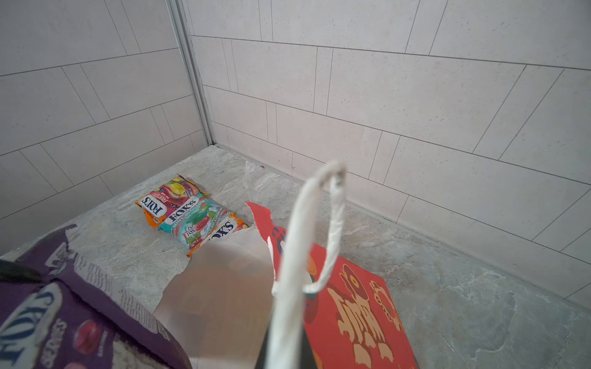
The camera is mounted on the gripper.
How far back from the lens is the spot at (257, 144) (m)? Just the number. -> 0.721
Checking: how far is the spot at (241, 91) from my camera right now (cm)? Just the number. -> 64.1
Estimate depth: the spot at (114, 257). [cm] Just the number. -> 46.3
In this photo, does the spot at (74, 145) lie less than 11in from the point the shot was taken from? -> nope
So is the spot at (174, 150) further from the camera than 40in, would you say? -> nope
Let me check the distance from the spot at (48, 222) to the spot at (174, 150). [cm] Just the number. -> 38.6
